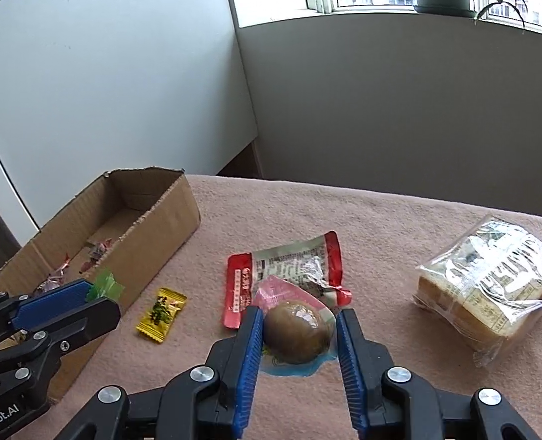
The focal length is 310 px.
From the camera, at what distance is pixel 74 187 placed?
0.404 m

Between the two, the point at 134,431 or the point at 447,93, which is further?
the point at 447,93

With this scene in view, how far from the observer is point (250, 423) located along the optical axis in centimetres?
16.0

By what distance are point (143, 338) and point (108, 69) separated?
1.406 ft

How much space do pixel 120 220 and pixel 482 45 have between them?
73.3 cm

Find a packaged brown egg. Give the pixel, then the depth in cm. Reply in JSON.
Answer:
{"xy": [297, 332], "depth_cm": 10.8}

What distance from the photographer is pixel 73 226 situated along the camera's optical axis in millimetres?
342

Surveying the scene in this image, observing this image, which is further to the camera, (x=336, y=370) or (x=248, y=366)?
(x=336, y=370)

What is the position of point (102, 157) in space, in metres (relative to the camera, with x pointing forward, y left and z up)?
(0.444, 0.278, 0.105)

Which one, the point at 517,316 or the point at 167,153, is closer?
the point at 517,316

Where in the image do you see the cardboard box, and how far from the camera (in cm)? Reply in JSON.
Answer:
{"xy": [155, 227], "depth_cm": 27.3}

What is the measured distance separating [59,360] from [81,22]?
489mm

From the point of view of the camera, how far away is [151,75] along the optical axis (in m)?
0.500

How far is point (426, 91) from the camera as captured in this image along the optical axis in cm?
57.5

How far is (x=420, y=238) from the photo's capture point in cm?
25.4

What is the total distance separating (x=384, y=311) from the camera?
0.677 feet

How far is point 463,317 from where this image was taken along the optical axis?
0.156 meters

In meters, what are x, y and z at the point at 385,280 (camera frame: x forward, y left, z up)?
(0.228, -0.090, -0.047)

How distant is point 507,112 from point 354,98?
1.201 feet

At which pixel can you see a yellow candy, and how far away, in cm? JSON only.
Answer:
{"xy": [161, 312], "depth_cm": 23.7}
